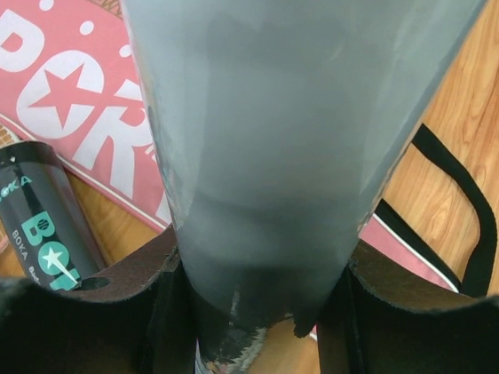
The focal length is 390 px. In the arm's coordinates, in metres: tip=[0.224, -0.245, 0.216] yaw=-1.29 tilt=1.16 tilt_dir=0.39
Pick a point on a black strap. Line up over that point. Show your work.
Black strap: pixel (478, 274)
Spot straight below the gripper: (260, 209)
Error right in the image ≈ 0.130 m
Error up in the image ≈ -0.026 m
Image right, in the arm's axes = (cos(yaw), sin(yaw)) = (cos(-1.29), sin(-1.29)) = (0.277, -0.961)
Image up, in the arm's axes = (-sin(yaw), cos(yaw)) = (0.961, 0.277)
Move = error right · image right + error up · image up = 0.130 · (0.277, -0.961) + (-0.026) · (0.961, 0.277) = (0.011, -0.132) m
Goal = tip + move = (0.224, -0.245) + (0.011, -0.132) = (0.235, -0.377) m
Length of the move = √(0.011² + (-0.132)²) = 0.132 m
Lined up before moving (within 0.02 m)? 0.132 ≥ 0.02, so no
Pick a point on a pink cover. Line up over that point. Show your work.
Pink cover: pixel (42, 63)
Spot straight below the gripper: (260, 209)
Error right in the image ≈ -0.296 m
Error up in the image ≈ 0.196 m
Image right, in the arm's axes = (cos(yaw), sin(yaw)) = (cos(-1.29), sin(-1.29)) = (0.277, -0.961)
Image up, in the arm's axes = (-sin(yaw), cos(yaw)) = (0.961, 0.277)
Move = error right · image right + error up · image up = -0.296 · (0.277, -0.961) + 0.196 · (0.961, 0.277) = (0.106, 0.339) m
Goal = tip + move = (0.224, -0.245) + (0.106, 0.339) = (0.330, 0.094) m
Length of the move = √(0.106² + 0.339²) = 0.355 m
Lined up before moving (within 0.02 m)? 0.355 ≥ 0.02, so no
